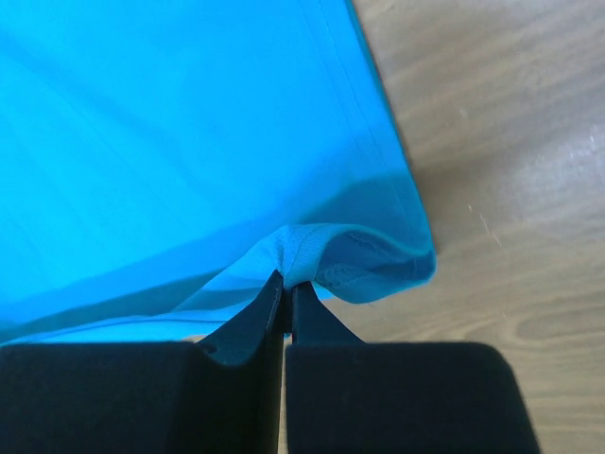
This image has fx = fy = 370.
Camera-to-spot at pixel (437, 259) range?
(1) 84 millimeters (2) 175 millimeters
2

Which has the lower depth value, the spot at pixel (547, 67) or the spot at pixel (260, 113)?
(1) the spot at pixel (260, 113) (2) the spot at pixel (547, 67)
2

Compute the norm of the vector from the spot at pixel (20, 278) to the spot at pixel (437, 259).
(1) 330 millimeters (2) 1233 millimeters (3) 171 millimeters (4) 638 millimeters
1

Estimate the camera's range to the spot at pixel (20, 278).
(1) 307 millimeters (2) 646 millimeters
1

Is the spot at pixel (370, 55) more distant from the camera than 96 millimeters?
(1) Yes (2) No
1

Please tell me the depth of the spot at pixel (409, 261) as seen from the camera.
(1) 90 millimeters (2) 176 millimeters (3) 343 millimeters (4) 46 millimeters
2

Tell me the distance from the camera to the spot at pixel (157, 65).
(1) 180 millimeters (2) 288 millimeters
1

